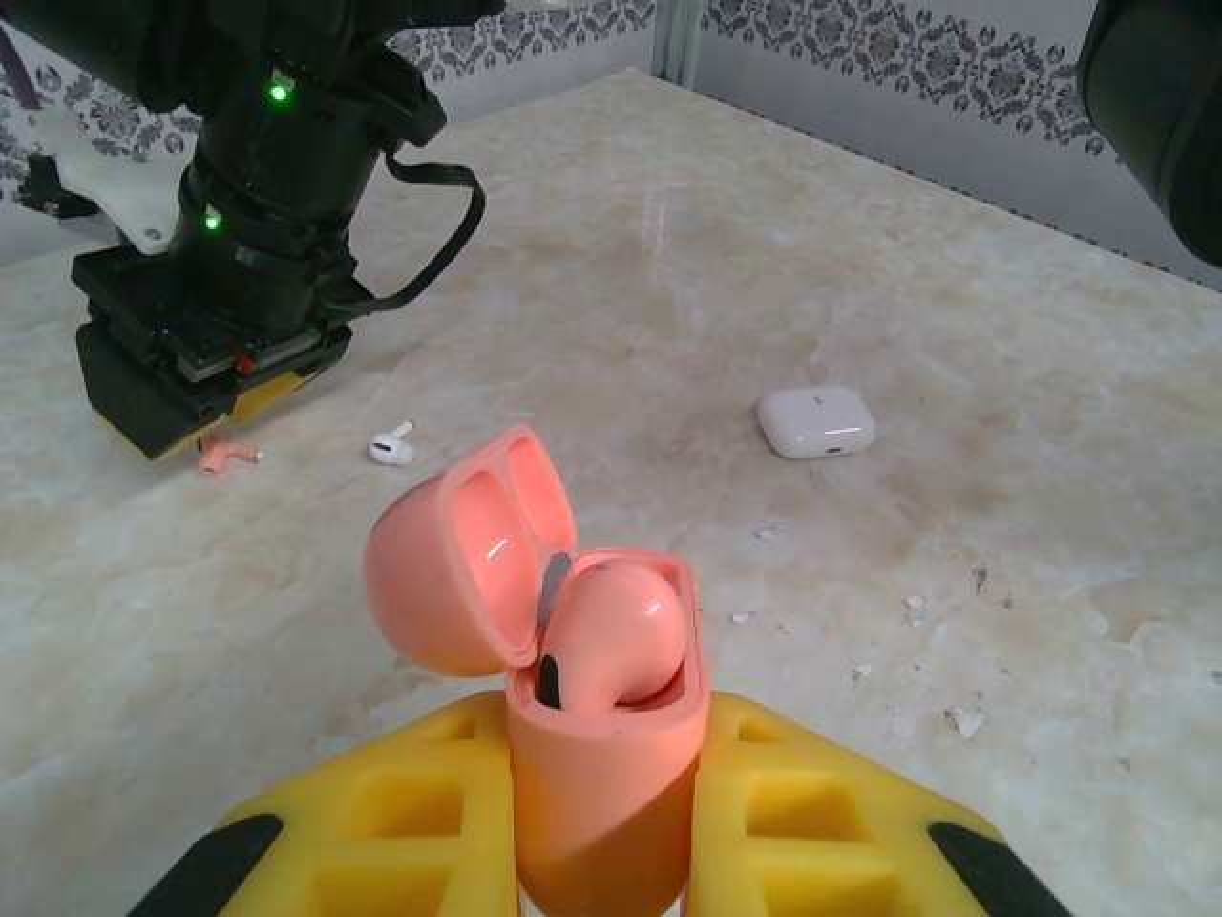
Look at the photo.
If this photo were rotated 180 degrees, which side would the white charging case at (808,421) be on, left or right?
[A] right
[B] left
B
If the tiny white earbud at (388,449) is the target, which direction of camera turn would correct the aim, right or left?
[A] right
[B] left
B
